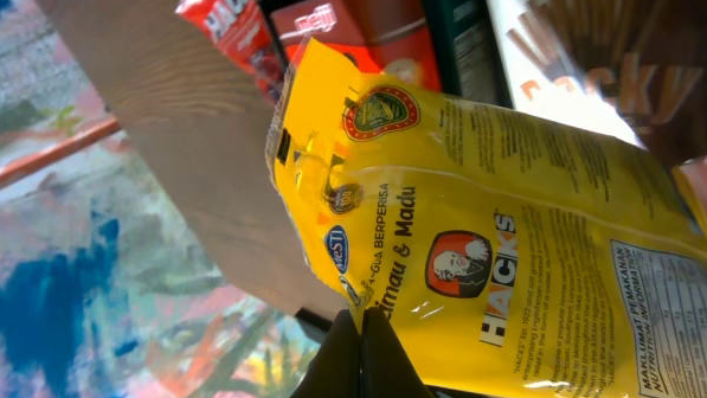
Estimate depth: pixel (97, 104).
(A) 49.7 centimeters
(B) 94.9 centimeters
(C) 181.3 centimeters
B

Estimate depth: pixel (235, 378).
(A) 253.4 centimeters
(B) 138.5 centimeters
B

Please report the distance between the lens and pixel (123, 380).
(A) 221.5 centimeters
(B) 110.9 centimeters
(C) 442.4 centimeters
B

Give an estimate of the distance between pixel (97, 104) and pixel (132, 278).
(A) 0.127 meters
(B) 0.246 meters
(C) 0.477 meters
C

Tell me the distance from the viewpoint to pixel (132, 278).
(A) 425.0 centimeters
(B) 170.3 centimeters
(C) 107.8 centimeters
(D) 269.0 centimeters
C

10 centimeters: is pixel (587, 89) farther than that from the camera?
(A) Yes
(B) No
A

